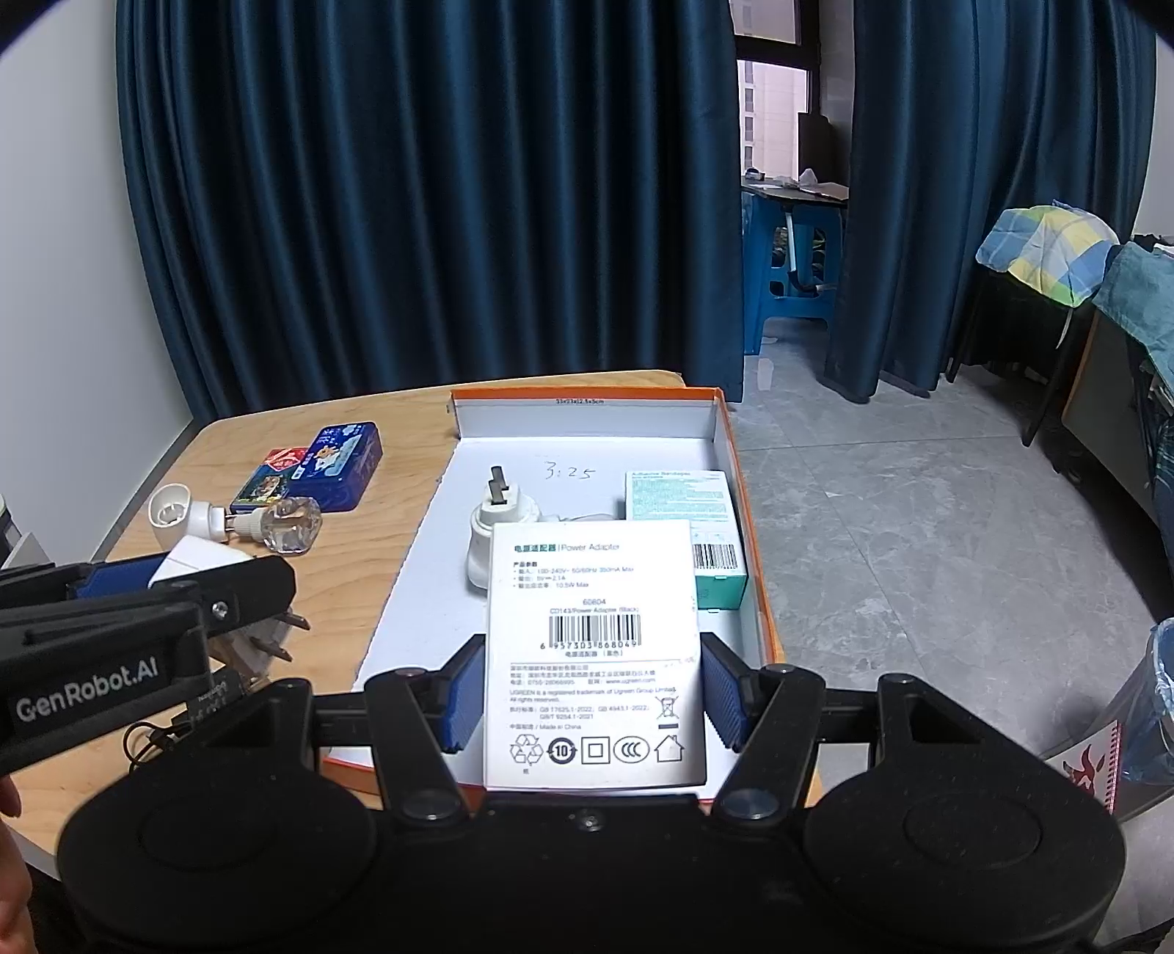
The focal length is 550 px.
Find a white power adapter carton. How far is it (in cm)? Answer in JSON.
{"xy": [594, 630], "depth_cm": 12.6}
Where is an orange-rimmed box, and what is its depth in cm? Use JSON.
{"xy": [587, 418], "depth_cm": 44.0}
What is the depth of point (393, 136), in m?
0.818
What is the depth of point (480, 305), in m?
1.019
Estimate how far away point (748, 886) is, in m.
0.043
